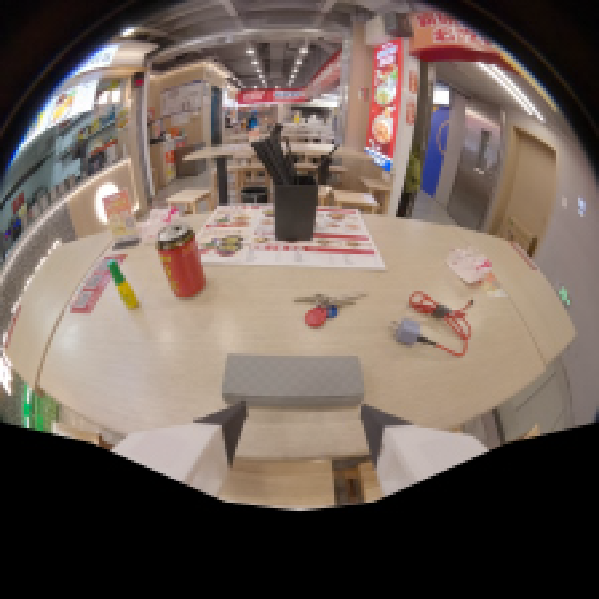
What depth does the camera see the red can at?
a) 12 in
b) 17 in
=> a
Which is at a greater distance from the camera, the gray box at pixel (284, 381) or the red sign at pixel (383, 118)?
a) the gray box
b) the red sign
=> b
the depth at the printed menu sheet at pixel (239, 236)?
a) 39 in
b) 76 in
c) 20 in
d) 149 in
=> c
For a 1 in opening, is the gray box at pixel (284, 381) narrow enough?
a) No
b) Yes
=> a
